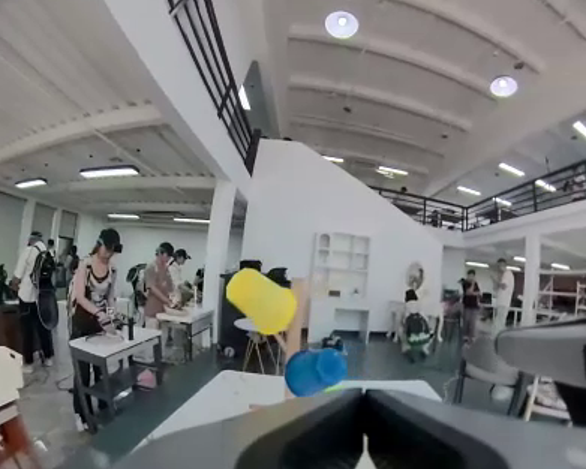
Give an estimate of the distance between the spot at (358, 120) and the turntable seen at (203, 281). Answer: Not in this picture
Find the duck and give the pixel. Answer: No duck visible
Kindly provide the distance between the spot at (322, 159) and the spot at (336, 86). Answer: 2.78 m
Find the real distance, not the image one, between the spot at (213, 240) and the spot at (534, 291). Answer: 5.93 m
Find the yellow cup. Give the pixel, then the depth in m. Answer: (269, 301), 0.29 m
